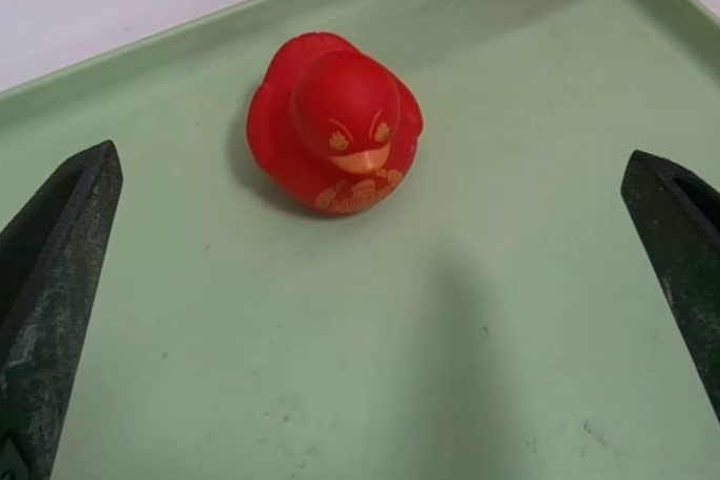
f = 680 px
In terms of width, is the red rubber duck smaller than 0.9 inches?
no

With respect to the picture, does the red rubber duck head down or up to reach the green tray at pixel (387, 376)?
down

